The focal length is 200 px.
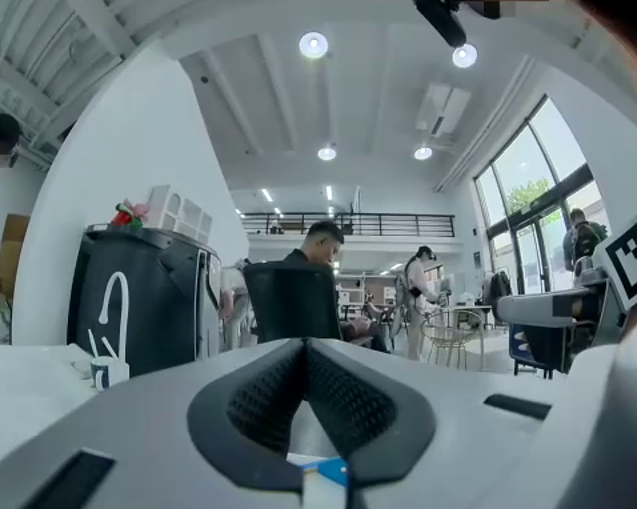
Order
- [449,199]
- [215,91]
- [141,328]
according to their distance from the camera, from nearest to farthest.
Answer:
[141,328] < [215,91] < [449,199]

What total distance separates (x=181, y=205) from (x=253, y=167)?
5410 millimetres

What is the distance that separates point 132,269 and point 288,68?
578.8cm

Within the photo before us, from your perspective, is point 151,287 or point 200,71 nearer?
point 151,287

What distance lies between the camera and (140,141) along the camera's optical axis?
1522 millimetres

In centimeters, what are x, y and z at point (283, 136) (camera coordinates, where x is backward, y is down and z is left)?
(-614.3, -401.8, 116.2)

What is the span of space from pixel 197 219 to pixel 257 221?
4.787m

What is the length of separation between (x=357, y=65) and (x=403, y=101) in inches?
63.96

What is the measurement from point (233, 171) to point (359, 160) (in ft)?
15.288

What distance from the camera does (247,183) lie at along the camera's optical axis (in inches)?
269.15

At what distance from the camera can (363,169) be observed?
674.9cm

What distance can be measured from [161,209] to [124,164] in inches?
25.03

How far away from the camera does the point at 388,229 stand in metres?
6.522

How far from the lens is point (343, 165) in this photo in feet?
22.223

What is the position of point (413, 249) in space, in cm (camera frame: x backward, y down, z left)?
(-616.2, -12.6, -303.2)

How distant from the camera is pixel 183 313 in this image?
32.21 inches

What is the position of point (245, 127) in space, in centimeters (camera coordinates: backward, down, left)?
(-552.3, -409.7, 229.5)

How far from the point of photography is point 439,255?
618.3 cm

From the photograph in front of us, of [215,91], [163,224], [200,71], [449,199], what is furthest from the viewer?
[449,199]

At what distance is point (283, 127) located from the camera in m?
5.766

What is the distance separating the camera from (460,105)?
12.866 ft

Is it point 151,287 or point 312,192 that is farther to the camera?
point 312,192

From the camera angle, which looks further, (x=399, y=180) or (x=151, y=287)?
(x=399, y=180)
